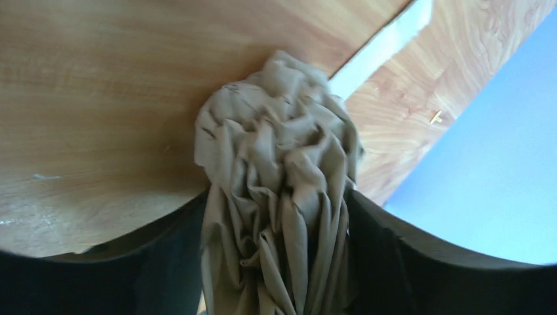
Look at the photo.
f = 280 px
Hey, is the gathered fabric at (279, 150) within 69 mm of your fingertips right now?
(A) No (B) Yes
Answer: (B) Yes
